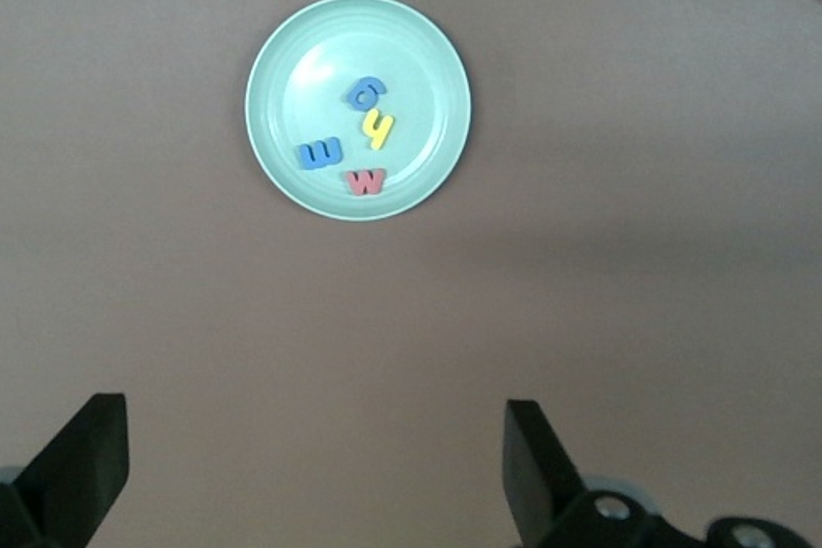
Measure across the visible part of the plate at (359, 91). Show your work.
Actual size ≈ 19.8 cm
Edges: (246, 108), (469, 108)
Size in the image = 469 − 246 = 223 px
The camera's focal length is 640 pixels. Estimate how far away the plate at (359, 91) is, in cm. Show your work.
Distance from the camera = focal length × actual size ÷ size in the image = 640 × 19.8 ÷ 223 = 56.8 cm
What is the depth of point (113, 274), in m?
0.626
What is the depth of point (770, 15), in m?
0.565
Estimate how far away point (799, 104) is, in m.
0.577
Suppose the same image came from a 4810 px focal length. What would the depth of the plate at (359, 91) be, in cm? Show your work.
Distance from the camera = focal length × actual size ÷ size in the image = 4810 × 19.8 ÷ 223 = 427.1 cm
